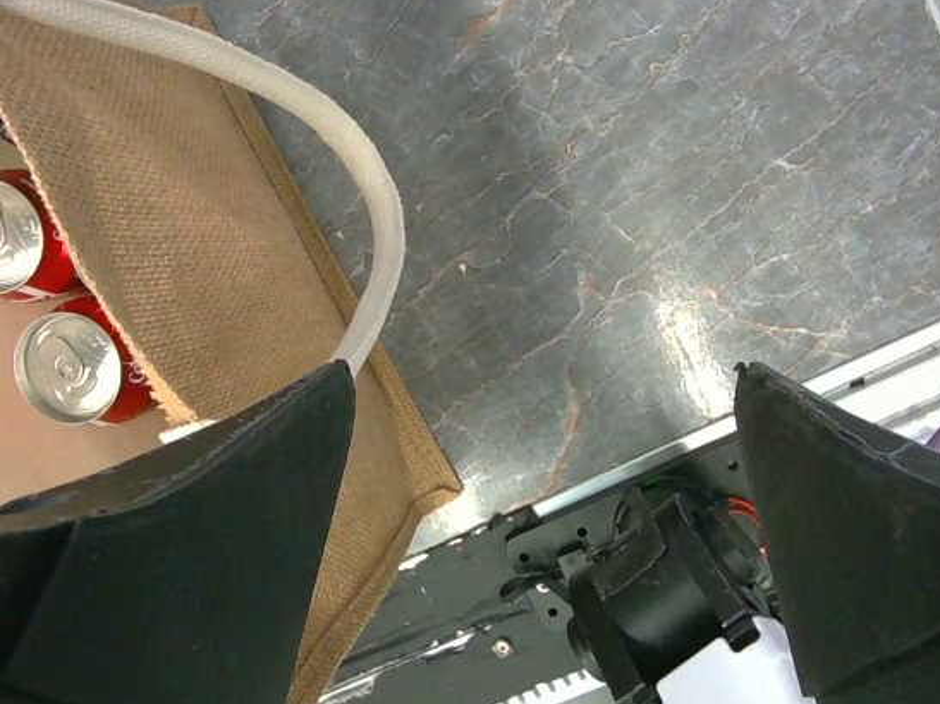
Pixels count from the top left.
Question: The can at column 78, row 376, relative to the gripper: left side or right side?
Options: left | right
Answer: left

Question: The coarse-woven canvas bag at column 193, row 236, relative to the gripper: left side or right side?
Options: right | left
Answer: left

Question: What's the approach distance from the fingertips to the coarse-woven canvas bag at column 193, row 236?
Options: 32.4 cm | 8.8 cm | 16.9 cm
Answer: 8.8 cm

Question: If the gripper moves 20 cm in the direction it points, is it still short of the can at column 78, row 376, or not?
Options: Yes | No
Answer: No

